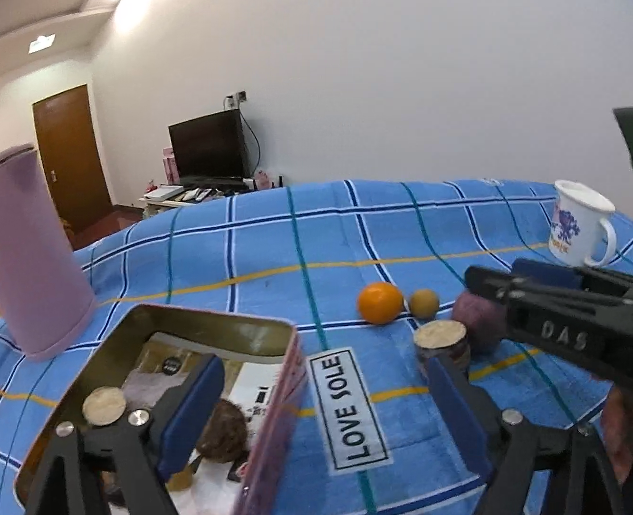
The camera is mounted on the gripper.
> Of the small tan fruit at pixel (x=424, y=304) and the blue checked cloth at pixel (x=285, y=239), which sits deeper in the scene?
blue checked cloth
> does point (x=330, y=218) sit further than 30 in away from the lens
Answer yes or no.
No
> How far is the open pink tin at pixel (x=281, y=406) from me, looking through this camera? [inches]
5.4
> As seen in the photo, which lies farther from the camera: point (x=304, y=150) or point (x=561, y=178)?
point (x=304, y=150)
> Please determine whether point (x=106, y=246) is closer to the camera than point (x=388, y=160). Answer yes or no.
Yes
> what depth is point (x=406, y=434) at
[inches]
5.8
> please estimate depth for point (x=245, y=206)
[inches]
14.2
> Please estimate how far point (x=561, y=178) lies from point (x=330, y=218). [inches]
47.4
